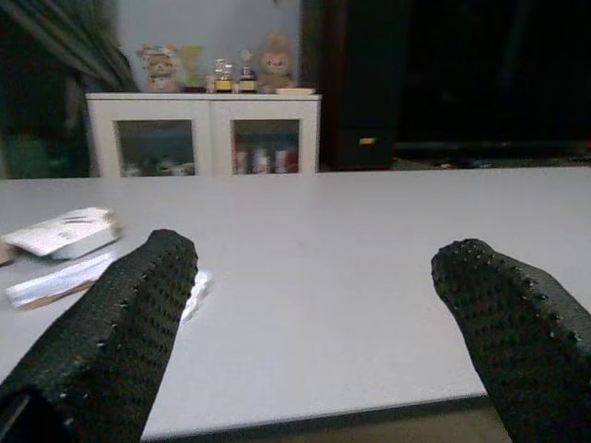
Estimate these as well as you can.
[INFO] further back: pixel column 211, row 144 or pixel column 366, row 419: pixel column 211, row 144
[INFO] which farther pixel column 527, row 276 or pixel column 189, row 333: pixel column 189, row 333
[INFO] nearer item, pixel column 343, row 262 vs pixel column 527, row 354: pixel column 527, row 354
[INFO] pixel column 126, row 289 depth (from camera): 6.8 cm
